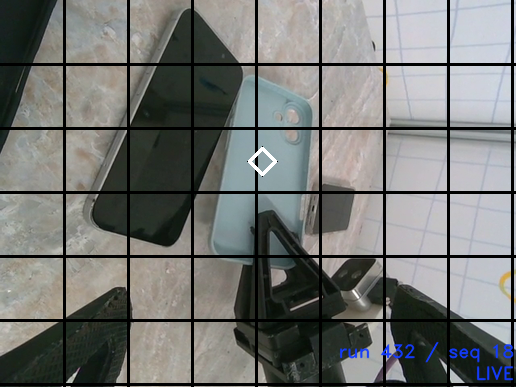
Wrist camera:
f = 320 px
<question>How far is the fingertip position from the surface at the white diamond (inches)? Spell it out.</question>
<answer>Seven inches.</answer>
